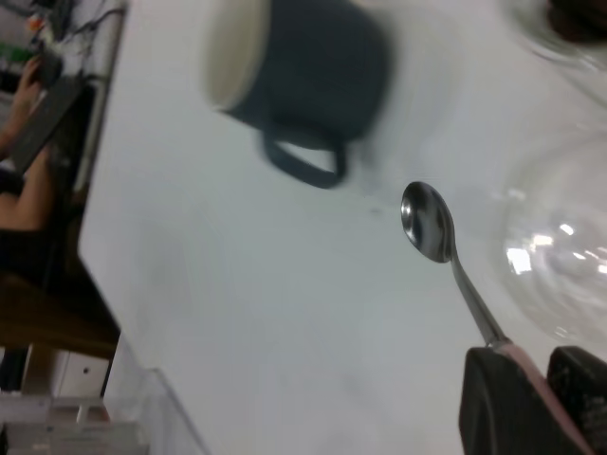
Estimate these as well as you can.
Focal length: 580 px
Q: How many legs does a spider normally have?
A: A spider normally has eight legs.
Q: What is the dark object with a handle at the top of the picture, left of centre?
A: A mug
Q: From where this photo was taken, how far away is the spoon at x=432, y=225, in metres? Return JSON.
A: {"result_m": 0.193}
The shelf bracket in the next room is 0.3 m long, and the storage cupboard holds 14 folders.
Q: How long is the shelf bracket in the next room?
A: 0.3 m
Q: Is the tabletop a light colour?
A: Yes, the tabletop is white or pale grey.
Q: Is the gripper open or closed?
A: Closed
Q: How much distance separates the camera from the spot at pixel x=107, y=239, in metres? Return JSON.
A: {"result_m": 0.800}
